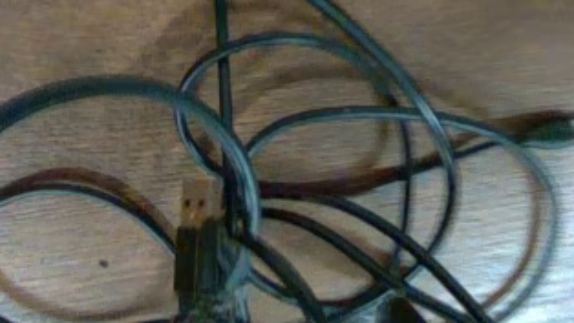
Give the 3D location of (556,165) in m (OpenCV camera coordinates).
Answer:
(0.098, 0.001, 0.211)

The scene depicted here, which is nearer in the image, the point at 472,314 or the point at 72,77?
the point at 72,77

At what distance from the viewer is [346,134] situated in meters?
0.198

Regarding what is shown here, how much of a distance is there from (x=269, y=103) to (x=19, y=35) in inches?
3.05

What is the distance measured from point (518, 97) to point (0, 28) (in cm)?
16.7

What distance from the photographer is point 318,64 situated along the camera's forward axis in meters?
0.189

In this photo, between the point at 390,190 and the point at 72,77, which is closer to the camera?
the point at 72,77

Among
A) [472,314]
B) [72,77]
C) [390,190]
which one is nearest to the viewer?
[72,77]

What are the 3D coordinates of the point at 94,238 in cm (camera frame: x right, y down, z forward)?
(-6.3, 2.5, 20.1)

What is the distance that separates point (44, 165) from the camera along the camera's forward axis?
0.627 feet

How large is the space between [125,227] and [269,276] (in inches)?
2.06

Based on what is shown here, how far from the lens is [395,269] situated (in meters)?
0.218

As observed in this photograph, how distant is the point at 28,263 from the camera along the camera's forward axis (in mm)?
202

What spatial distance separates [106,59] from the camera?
7.15 inches

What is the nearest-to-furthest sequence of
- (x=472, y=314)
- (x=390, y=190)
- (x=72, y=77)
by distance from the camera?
(x=72, y=77) < (x=390, y=190) < (x=472, y=314)

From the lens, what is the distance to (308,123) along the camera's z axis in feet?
0.637

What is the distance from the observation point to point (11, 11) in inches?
6.85

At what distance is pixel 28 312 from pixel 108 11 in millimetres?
106

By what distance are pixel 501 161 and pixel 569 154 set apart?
0.086 ft

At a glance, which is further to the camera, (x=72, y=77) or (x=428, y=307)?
(x=428, y=307)

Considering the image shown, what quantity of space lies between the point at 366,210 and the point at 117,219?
0.083 meters

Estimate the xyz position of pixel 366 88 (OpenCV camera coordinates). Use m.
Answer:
(0.026, -0.024, 0.194)

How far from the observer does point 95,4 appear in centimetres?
17.6
